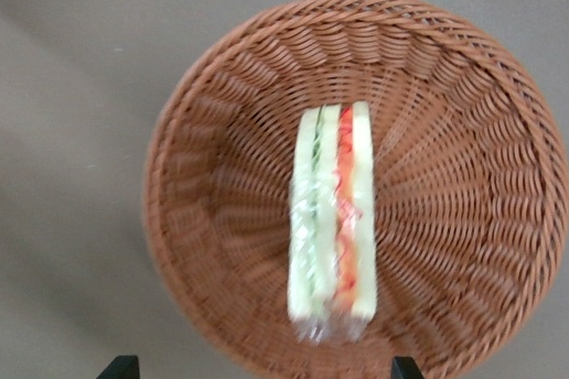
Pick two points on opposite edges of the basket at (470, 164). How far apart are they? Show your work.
Physical span ≈ 28.9 cm
Opposite edges: (150, 244), (563, 145)
Span in the image = √((563 − 150)² + (244 − 145)²) = 425 px
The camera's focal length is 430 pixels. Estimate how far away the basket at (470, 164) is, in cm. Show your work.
Distance = focal length × physical span / span in the image = 430 × 28.9 / 425 = 29.2 cm
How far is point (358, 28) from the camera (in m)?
0.27
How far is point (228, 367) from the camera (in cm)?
41.2
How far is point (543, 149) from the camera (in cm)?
26.4
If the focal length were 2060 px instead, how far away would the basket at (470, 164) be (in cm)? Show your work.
Distance = focal length × physical span / span in the image = 2060 × 28.9 / 425 = 140.1 cm
